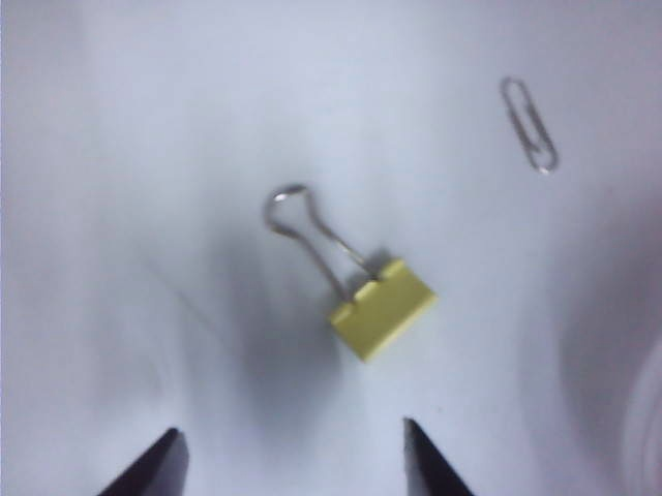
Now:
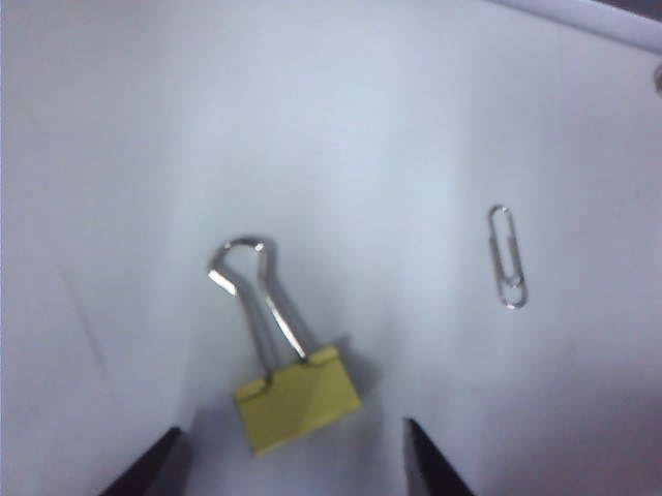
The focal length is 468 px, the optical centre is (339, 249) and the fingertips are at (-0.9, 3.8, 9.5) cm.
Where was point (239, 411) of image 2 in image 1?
[339, 333]
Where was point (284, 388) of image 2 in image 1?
[369, 305]
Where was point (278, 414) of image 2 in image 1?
[371, 327]
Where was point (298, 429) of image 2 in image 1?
[393, 331]
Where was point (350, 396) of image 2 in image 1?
[427, 294]
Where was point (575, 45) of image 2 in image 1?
out of view
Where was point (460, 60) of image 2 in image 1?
out of view
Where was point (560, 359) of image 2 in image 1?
[601, 205]
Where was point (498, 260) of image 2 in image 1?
[521, 130]
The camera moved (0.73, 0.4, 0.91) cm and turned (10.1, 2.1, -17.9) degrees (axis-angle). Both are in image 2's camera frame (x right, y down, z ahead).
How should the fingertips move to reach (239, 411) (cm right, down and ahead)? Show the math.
Same point in image 1: (339, 333)
Lens distortion: small
Without the rotation = (339, 333) rotated by (-10.1, -2.1, 17.9) degrees = (281, 414)
Disparity in x = 281 − 239 = 42 px
Pixels from centre = 281 − 339 = -58 px
Depth = (focal length × move right − pixels from centre × move ahead) / disparity = (468 × 0.73 − (-58) × 0.91) / 42 = (341.64 − (-52.78)) / 42 = 394.42 / 42 = 9.4 cm
Right of the camera = (x − centre x) × depth / focal length = (239 − 339) × 9.4 / 468 = -2.0 cm
Down from the camera = (y − centre y) × depth / focal length = (411 − 249) × 9.4 / 468 = 3.3 cm
From the fingertips = (right, down, depth) − fingertips = (-2.0, 3.3, 9.4) − (-0.9, 3.8, 9.5) = (-1.1, -0.5, -0.1) cm
Between the fingers? yes
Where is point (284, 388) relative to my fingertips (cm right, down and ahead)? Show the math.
Same point in image 1: (369, 305)
Lens distortion: small
Without the rotation = (369, 305) rotated by (-10.1, -2.1, 17.9) degrees = (320, 394)
Disparity in x = 320 − 284 = 36 px
Pixels from centre = 320 − 339 = -19 px
Depth = (focal length × move right − pixels from centre × move ahead) / disparity = (468 × 0.73 − (-19) × 0.91) / 36 = (341.64 − (-17.29)) / 36 = 358.93 / 36 = 10.0 cm
Right of the camera = (x − centre x) × depth / focal length = (284 − 339) × 10.0 / 468 = -1.2 cm
Down from the camera = (y − centre y) × depth / focal length = (388 − 249) × 10.0 / 468 = 3.0 cm
From the fingertips = (right, down, depth) − fingertips = (-1.2, 3.0, 10.0) − (-0.9, 3.8, 9.5) = (-0.3, -0.8, 0.5) cm
Between the fingers? maybe
